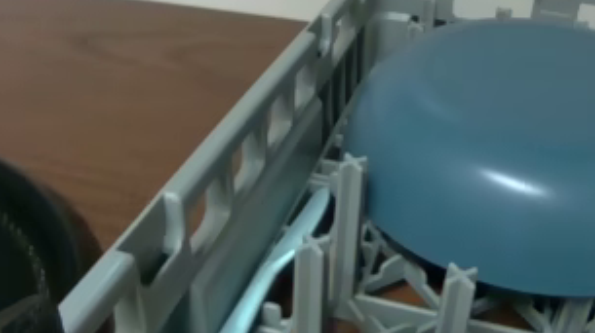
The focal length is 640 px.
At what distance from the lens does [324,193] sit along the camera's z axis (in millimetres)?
367

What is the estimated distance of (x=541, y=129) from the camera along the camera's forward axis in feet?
0.85

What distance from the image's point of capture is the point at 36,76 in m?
0.52

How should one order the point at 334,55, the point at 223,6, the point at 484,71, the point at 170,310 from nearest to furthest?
the point at 170,310, the point at 484,71, the point at 334,55, the point at 223,6

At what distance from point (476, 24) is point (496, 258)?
6.12 inches

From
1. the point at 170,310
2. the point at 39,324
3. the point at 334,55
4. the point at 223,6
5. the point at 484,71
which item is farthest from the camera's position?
the point at 223,6

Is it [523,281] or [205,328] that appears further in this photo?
[205,328]

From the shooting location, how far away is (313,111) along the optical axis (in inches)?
14.74

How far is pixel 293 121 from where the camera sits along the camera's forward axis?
1.124 ft

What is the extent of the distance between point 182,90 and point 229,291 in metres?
0.25

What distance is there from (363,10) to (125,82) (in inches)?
7.77

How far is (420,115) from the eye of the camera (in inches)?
10.87

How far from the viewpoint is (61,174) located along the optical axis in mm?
421

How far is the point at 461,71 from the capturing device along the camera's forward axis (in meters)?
0.30

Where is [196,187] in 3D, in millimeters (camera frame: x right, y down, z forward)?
(-37, 7, 246)

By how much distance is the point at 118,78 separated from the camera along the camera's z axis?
20.61 inches

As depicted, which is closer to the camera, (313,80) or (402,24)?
(313,80)

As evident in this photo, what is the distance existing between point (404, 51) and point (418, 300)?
13.0 centimetres

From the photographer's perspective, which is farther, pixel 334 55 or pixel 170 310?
pixel 334 55

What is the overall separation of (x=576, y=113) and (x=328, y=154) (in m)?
0.17

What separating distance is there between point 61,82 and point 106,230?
18.9 centimetres

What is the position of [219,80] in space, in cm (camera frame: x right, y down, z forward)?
(-6.1, -7.0, 52.4)

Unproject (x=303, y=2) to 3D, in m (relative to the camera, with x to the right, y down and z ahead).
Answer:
(0.007, -0.160, 0.615)
